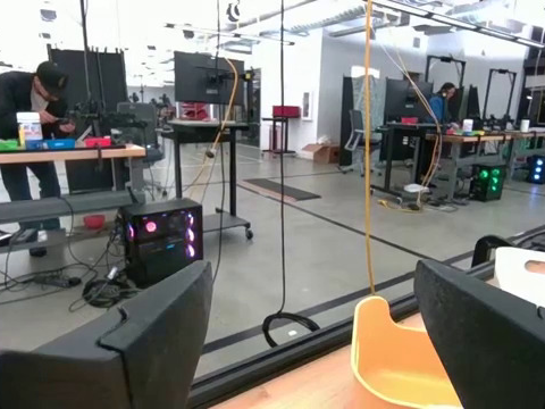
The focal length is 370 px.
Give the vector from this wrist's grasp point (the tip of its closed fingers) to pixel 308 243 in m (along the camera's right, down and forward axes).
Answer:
(0.254, 0.270, 2.612)

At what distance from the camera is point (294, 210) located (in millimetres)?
3505

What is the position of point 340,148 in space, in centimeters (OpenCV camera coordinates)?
(102.1, -84.7, 554.5)

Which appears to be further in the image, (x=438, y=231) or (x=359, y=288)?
(x=438, y=231)

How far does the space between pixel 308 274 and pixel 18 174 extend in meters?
1.87

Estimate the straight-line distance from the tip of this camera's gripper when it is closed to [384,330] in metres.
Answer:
0.28

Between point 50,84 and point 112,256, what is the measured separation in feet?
3.44

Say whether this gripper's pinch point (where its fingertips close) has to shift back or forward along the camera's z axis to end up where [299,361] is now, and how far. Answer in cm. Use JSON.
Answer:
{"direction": "forward", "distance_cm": 26.6}

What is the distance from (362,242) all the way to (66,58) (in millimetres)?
2240

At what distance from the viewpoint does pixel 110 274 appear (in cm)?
199.9

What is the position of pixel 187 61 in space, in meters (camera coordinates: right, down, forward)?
(-0.502, -0.848, 2.197)

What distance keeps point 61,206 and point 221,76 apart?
119.9cm

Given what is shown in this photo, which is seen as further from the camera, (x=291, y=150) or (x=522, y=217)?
(x=291, y=150)

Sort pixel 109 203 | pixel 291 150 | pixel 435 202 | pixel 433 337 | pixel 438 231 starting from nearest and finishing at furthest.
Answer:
pixel 433 337 → pixel 109 203 → pixel 438 231 → pixel 435 202 → pixel 291 150

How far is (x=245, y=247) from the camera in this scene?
264.5 cm

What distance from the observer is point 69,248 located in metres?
2.45

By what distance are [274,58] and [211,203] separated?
2.63 metres

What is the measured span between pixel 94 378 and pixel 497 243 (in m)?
0.74

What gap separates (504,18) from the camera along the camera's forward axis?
4.44 meters

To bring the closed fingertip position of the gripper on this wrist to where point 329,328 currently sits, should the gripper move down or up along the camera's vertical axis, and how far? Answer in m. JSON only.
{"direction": "down", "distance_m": 0.120}

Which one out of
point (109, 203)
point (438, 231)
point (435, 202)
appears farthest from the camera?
point (435, 202)

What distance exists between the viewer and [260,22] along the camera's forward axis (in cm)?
484.8

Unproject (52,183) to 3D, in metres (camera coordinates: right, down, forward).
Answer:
(-1.334, -0.127, 2.239)

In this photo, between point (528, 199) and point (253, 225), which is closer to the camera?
point (253, 225)

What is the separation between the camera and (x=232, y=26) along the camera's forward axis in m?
4.74

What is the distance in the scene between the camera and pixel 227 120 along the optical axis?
2.44 meters

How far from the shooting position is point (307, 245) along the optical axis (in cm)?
267.4
